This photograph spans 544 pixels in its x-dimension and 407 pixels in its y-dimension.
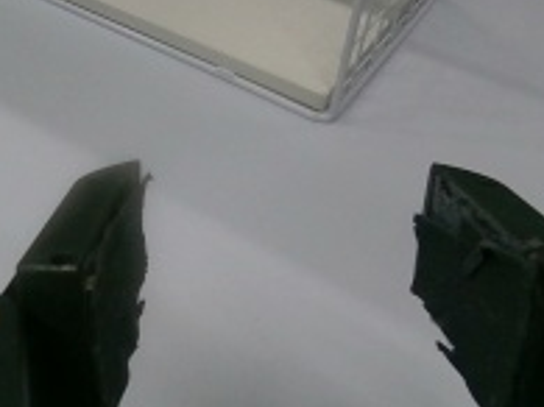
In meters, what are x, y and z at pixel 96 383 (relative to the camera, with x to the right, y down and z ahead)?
(-0.022, 0.022, 0.074)

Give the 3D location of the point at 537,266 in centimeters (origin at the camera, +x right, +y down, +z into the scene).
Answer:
(3.1, 0.7, 7.5)

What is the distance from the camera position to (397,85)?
319 mm

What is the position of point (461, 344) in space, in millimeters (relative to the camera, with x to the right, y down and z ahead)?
(28, 21, 92)

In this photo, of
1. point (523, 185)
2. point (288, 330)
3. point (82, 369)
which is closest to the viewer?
point (82, 369)

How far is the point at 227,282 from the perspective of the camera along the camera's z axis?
0.754 ft

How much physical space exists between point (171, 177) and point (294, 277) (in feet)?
0.23

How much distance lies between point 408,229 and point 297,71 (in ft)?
0.31

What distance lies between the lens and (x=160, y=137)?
27.5 cm

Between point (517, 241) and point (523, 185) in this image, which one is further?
point (523, 185)

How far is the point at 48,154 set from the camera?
0.26m

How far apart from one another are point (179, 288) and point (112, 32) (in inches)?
6.57

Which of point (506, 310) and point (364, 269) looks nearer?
point (506, 310)

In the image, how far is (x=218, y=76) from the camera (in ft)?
1.00

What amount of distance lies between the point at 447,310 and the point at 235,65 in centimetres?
22.4

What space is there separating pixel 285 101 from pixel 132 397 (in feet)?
0.52

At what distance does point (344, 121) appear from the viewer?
0.972ft

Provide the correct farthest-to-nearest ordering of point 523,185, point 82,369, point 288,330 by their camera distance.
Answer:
point 523,185 > point 288,330 > point 82,369

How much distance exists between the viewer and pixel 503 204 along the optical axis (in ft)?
0.29

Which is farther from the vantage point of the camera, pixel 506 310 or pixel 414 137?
pixel 414 137

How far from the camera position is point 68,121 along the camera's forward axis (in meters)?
0.28

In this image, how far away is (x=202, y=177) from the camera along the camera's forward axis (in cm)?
26.2

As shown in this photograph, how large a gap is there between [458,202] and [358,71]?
0.22 m
